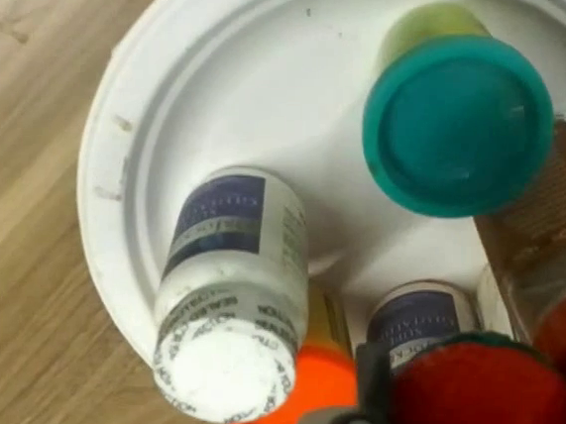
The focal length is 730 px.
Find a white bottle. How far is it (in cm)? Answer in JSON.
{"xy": [233, 314], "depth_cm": 19.1}
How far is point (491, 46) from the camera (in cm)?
18.1
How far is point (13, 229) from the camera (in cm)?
26.9
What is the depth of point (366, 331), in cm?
30.0
